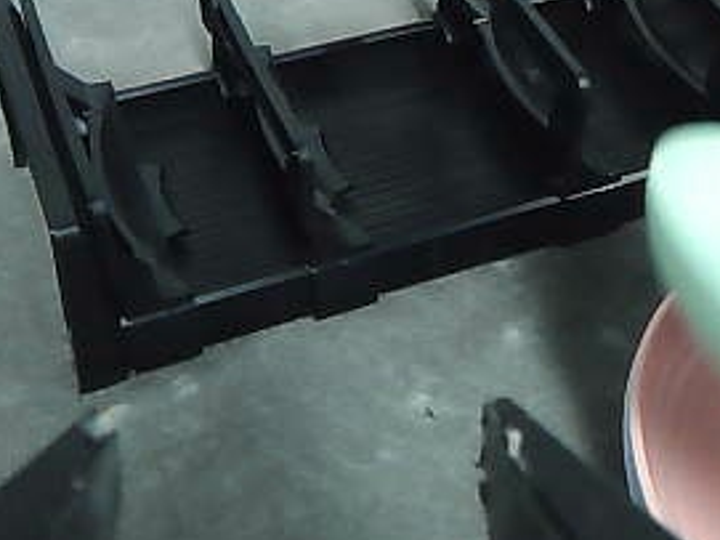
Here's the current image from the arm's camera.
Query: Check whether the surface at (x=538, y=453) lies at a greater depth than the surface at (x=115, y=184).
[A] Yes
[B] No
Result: [B]
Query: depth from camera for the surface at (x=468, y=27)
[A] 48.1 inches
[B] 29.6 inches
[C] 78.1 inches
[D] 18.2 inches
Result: [D]
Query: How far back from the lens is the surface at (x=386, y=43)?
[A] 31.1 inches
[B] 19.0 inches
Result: [B]
